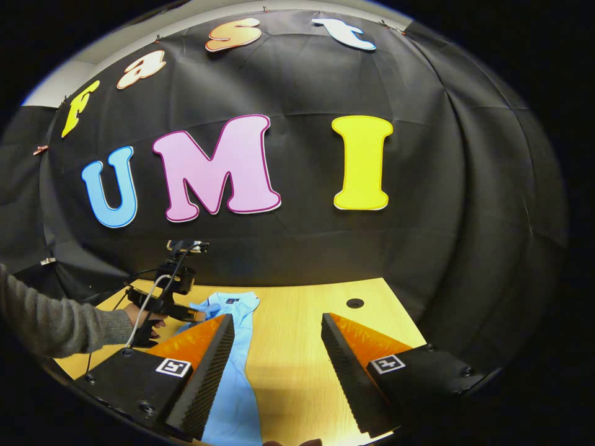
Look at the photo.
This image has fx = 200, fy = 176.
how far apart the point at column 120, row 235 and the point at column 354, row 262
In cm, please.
89.1

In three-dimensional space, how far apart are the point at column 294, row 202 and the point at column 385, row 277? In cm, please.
46.1

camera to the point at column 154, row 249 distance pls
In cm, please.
58.0

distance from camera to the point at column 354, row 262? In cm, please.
63.6

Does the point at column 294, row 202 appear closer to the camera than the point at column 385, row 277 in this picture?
Yep

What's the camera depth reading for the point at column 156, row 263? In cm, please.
60.9

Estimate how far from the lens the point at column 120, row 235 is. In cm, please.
54.4

